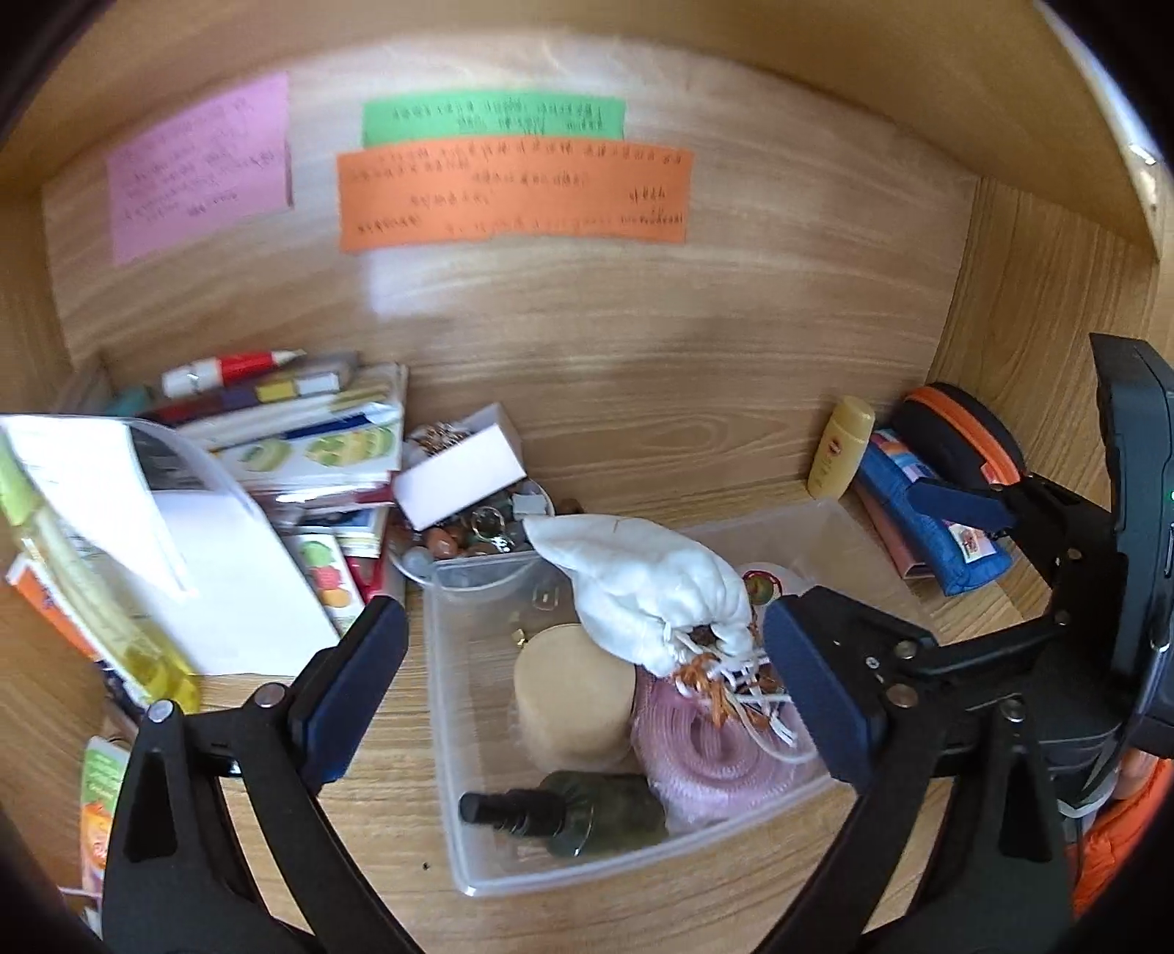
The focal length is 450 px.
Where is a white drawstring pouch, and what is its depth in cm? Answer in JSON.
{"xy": [646, 584], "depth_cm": 15.7}
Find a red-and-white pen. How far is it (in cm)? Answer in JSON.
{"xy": [213, 372], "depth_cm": 18.2}
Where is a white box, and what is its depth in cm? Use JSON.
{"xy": [462, 475], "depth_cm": 23.5}
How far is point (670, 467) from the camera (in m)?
0.365
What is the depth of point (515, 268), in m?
0.244
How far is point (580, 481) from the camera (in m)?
0.349
